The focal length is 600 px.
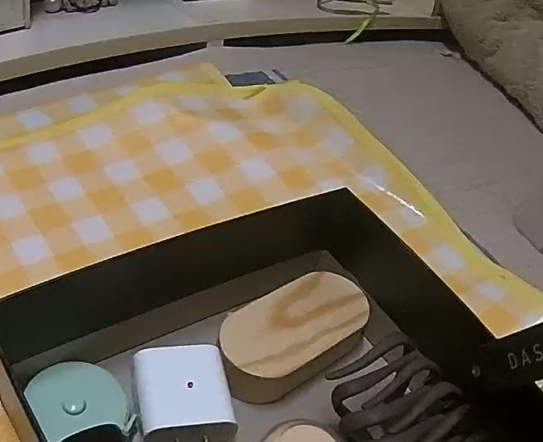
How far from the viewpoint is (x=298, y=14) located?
652mm

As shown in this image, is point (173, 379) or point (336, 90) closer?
point (173, 379)

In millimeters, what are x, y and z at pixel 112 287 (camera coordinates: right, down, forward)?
(-69, 28, 258)

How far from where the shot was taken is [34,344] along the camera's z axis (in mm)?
245

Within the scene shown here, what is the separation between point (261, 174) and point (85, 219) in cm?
12.2

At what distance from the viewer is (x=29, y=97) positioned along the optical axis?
0.448m

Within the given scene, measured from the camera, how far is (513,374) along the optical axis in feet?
0.710

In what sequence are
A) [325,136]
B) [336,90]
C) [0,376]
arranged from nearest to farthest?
[0,376], [325,136], [336,90]

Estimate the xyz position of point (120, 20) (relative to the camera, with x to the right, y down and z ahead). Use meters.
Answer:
(-0.142, -0.202, 0.563)

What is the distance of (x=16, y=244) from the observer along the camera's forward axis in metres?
0.322

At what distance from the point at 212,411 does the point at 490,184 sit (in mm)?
389

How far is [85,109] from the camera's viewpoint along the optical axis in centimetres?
42.4

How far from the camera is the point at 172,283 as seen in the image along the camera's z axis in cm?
28.4

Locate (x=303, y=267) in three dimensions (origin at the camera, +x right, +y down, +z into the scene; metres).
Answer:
(0.018, 0.026, 0.338)

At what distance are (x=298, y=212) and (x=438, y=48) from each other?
0.540m

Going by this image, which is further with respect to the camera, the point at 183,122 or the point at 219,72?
the point at 219,72

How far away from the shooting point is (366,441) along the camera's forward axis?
0.241 m

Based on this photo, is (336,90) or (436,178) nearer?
(436,178)

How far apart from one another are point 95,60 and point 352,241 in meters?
0.320

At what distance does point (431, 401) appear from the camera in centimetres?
25.8

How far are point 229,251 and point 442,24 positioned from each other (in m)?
0.617

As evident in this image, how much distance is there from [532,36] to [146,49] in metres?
0.432

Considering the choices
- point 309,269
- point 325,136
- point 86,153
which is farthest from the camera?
point 325,136
